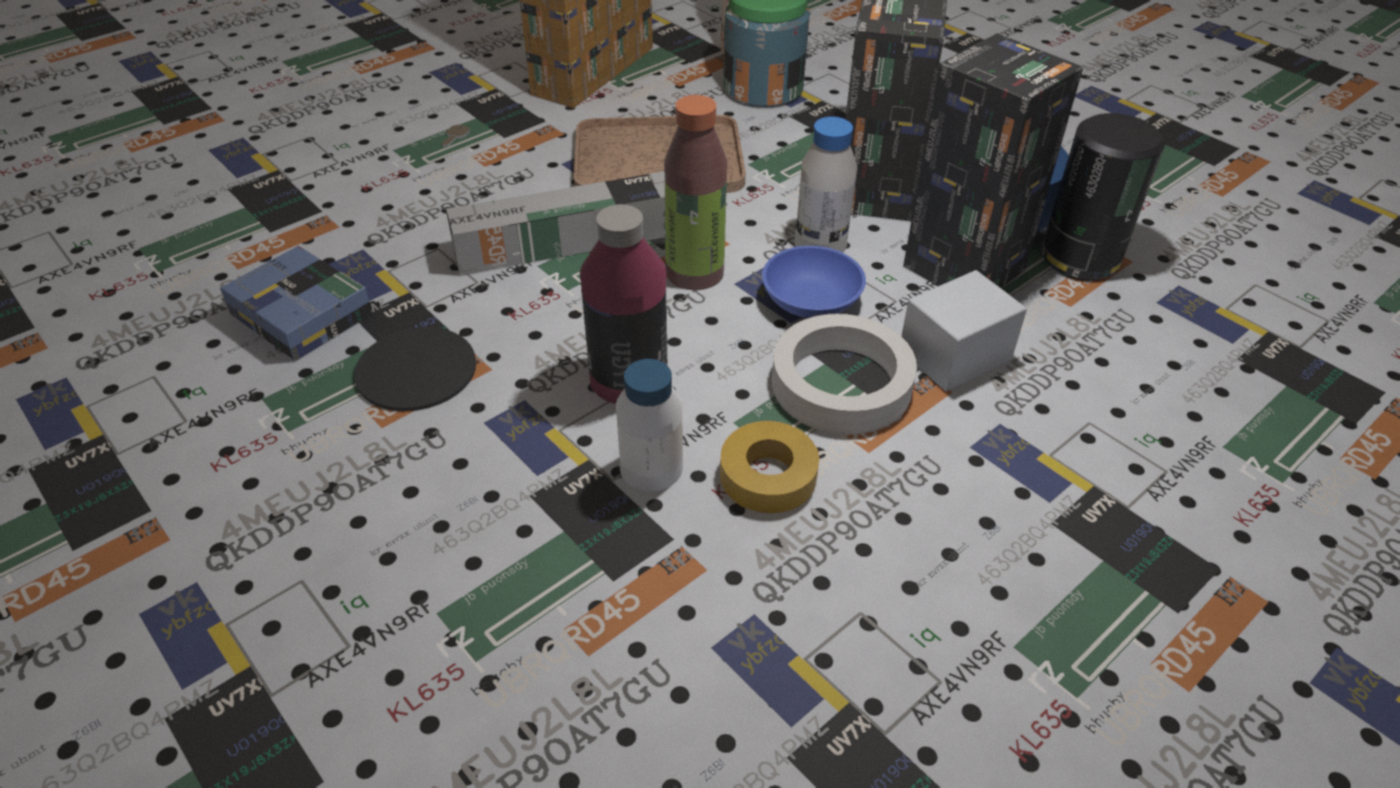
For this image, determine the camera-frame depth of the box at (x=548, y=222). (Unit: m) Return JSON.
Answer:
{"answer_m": 0.842}
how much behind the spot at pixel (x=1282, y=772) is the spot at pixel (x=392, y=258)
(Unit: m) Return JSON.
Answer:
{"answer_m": 0.319}
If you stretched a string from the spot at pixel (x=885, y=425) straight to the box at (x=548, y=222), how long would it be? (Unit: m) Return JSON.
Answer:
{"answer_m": 0.326}
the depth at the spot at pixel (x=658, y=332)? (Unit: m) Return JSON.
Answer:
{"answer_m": 0.710}
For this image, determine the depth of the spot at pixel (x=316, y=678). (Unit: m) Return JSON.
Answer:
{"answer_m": 0.583}
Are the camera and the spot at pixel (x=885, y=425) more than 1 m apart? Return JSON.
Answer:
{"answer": false}
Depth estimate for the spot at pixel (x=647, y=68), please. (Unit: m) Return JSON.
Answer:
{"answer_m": 1.114}
